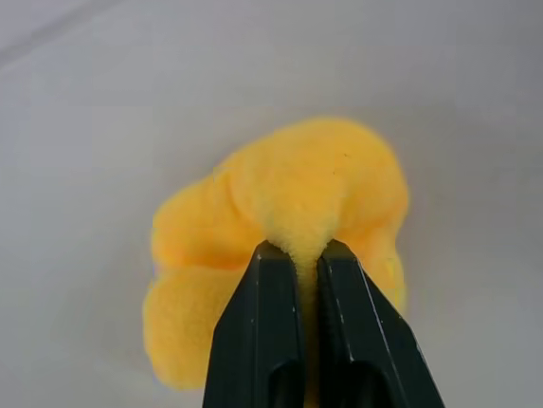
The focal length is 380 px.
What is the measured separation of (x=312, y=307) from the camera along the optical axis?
0.07 m

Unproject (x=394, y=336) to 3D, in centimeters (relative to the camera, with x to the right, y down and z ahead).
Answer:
(2.1, 2.2, 6.2)

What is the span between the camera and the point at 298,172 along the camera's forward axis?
0.09m

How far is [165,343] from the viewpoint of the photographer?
10.0cm

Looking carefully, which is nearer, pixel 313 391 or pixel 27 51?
pixel 313 391

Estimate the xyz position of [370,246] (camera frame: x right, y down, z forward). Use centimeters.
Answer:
(2.7, 1.2, 10.2)

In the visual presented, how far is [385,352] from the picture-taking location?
5.9 cm

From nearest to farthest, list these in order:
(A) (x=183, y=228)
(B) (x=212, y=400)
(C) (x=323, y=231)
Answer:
(B) (x=212, y=400) < (C) (x=323, y=231) < (A) (x=183, y=228)

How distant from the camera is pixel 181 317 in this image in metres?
0.10

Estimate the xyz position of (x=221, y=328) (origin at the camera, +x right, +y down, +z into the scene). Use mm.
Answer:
(-9, 22, 65)

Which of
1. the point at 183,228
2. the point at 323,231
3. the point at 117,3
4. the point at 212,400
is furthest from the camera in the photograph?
the point at 117,3

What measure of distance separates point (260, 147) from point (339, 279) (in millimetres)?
50

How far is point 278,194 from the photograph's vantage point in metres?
0.09

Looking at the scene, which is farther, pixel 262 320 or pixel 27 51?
pixel 27 51

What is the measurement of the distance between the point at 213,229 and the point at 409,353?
0.06m

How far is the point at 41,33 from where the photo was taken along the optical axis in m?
0.19

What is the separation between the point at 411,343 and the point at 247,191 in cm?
5.4

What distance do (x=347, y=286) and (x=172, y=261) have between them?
6.4 centimetres

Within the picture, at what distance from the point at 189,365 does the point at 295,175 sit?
5.8 cm

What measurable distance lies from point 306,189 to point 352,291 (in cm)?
2.9

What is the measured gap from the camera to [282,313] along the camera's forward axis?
0.06 m

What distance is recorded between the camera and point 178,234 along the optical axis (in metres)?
0.11

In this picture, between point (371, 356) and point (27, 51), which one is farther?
point (27, 51)
